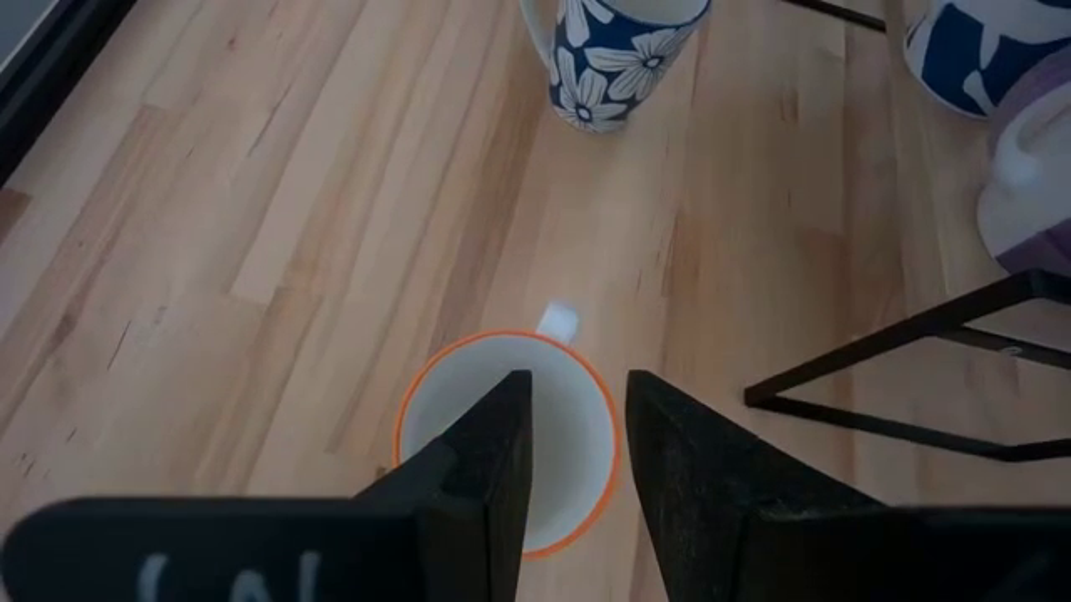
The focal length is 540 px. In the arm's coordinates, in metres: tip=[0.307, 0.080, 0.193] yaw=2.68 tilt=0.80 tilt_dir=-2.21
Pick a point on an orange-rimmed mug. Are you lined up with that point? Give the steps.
Orange-rimmed mug: at (574, 417)
Spot straight below the gripper: (494, 499)
Error right in the image ≈ 0.022 m
Error up in the image ≈ 0.022 m
Image right, in the arm's axes = (cos(yaw), sin(yaw)) = (cos(2.68), sin(2.68)) = (-0.895, 0.445)
Image up, in the arm's axes = (-sin(yaw), cos(yaw)) = (-0.445, -0.895)
Move = error right · image right + error up · image up = 0.022 · (-0.895, 0.445) + 0.022 · (-0.445, -0.895) = (-0.029, -0.010) m
Target = tip + move = (0.307, 0.080) + (-0.029, -0.010) = (0.278, 0.070) m
Length of the move = √((-0.029)² + (-0.010)²) = 0.031 m
Lined up (within 0.02 m)? 0.031 ≥ 0.02, so no
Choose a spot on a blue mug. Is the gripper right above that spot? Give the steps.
Blue mug: at (611, 49)
Spot straight below the gripper: (494, 499)
Error right in the image ≈ 0.052 m
Error up in the image ≈ 0.239 m
Image right, in the arm's axes = (cos(yaw), sin(yaw)) = (cos(2.68), sin(2.68)) = (-0.895, 0.445)
Image up, in the arm's axes = (-sin(yaw), cos(yaw)) = (-0.445, -0.895)
Move = error right · image right + error up · image up = 0.052 · (-0.895, 0.445) + 0.239 · (-0.445, -0.895) = (-0.153, -0.191) m
Target = tip + move = (0.307, 0.080) + (-0.153, -0.191) = (0.154, -0.111) m
Length of the move = √((-0.153)² + (-0.191)²) = 0.245 m
Lined up (within 0.02 m)? 0.245 ≥ 0.02, so no
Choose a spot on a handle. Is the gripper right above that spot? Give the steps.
Handle: at (1016, 166)
Spot straight below the gripper: (494, 499)
Error right in the image ≈ 0.174 m
Error up in the image ≈ 0.102 m
Image right, in the arm's axes = (cos(yaw), sin(yaw)) = (cos(2.68), sin(2.68)) = (-0.895, 0.445)
Image up, in the arm's axes = (-sin(yaw), cos(yaw)) = (-0.445, -0.895)
Move = error right · image right + error up · image up = 0.174 · (-0.895, 0.445) + 0.102 · (-0.445, -0.895) = (-0.201, -0.014) m
Target = tip + move = (0.307, 0.080) + (-0.201, -0.014) = (0.106, 0.066) m
Length of the move = √((-0.201)² + (-0.014)²) = 0.201 m
Lined up (within 0.02 m)? 0.201 ≥ 0.02, so no
